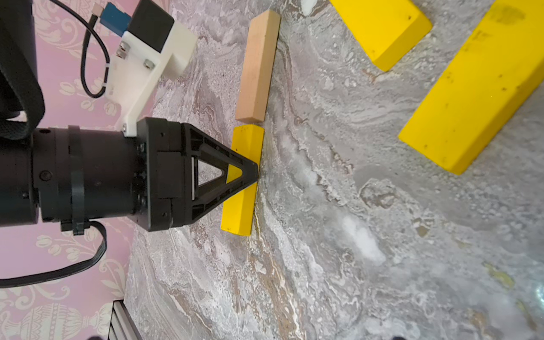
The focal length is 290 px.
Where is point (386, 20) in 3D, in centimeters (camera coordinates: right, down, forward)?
(6.2, -7.6, 17.3)

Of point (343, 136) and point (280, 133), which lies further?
point (280, 133)

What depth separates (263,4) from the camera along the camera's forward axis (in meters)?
0.30

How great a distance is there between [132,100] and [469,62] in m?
0.19

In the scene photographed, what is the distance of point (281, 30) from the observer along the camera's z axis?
26.8 centimetres

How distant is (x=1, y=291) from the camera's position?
0.44 meters

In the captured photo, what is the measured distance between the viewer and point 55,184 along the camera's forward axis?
154mm

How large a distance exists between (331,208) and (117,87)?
0.548 feet

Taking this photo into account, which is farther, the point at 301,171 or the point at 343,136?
the point at 301,171

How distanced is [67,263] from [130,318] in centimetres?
16.0

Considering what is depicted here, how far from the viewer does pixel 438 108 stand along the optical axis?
14.3 centimetres

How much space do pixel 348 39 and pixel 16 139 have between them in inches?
8.42

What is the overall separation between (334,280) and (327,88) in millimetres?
123

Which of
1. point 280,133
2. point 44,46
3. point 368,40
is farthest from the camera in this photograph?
point 44,46

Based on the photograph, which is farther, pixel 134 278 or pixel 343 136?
pixel 134 278

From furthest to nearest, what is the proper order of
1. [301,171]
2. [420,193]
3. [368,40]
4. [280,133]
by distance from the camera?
[280,133] > [301,171] > [368,40] > [420,193]

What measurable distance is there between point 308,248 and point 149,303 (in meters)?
0.33

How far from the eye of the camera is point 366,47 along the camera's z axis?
17.9cm

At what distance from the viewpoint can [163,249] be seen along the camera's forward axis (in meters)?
0.40

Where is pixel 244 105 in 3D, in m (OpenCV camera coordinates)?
(-0.026, -0.054, 0.265)

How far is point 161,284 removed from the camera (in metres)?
0.39

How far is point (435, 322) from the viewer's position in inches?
5.51

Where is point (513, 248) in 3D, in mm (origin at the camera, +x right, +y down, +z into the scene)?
(97, 30, 126)
